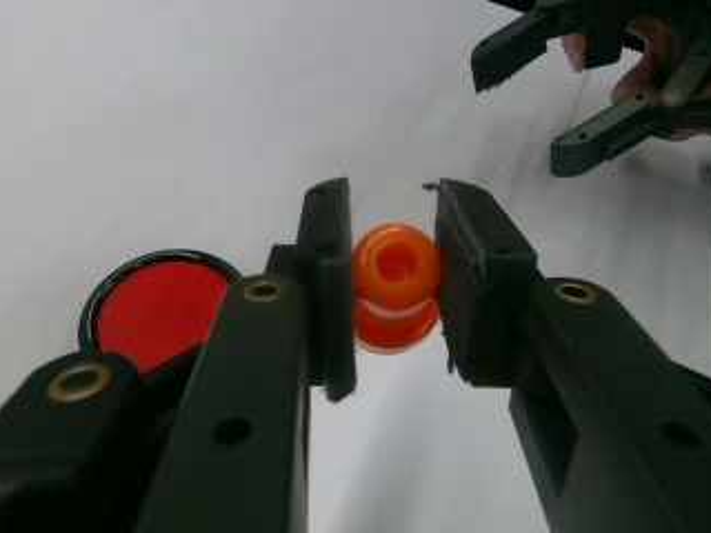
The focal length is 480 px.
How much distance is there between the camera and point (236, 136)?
28.4 cm

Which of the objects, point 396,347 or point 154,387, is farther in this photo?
point 396,347

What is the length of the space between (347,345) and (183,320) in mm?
129

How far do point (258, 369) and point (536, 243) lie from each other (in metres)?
0.23

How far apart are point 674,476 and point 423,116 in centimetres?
29.8

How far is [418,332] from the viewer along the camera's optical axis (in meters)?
0.11

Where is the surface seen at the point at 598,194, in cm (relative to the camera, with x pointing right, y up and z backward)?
(15.2, 4.5, -29.8)

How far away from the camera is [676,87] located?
0.19 meters

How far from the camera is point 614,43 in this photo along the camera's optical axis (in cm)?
23.8

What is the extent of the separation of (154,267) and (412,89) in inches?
8.60

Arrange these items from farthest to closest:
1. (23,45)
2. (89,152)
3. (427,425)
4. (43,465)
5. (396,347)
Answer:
(23,45) > (89,152) > (427,425) > (396,347) > (43,465)

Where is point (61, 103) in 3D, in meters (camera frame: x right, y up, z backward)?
(-0.173, 0.096, -0.281)

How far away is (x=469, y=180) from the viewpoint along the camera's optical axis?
0.944 feet

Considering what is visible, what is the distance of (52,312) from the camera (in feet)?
0.67

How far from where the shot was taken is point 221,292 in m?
0.21

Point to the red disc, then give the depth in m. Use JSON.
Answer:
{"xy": [154, 307], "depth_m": 0.197}

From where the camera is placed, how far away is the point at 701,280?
26.6 cm

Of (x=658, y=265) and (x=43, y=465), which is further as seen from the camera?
(x=658, y=265)
